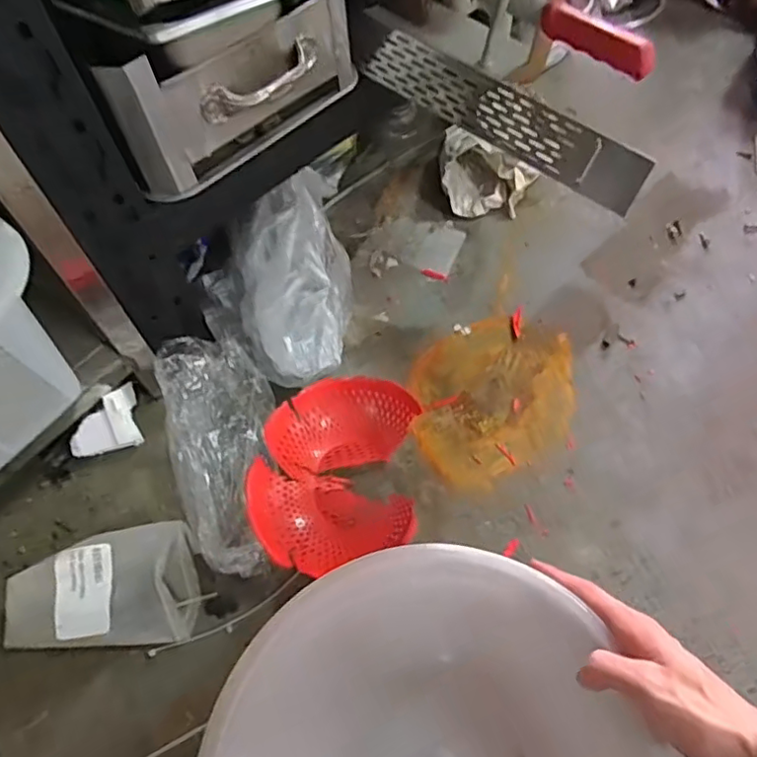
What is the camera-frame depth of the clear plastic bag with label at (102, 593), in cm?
57.9
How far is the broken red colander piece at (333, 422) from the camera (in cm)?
66.3
